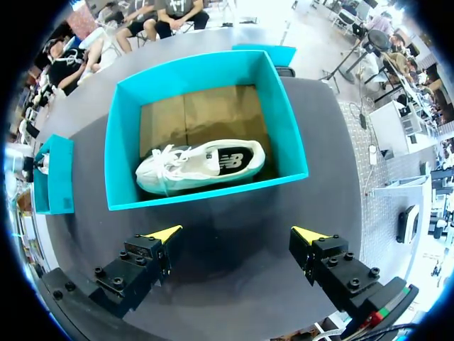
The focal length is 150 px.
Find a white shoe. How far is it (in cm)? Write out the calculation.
Location: (201, 166)
Endpoints: (196, 146), (204, 186)
Size in the image = sqrt((204 - 196)^2 + (186 - 146)^2) = 41 px
Physical size ≈ 7.6 cm
Distance from the camera = focal length * physical size / size in the image = 150 * 7.6 / 41 = 27.8 cm
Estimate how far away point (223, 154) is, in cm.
31.2
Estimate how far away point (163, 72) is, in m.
0.258
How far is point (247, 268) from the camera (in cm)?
34.2
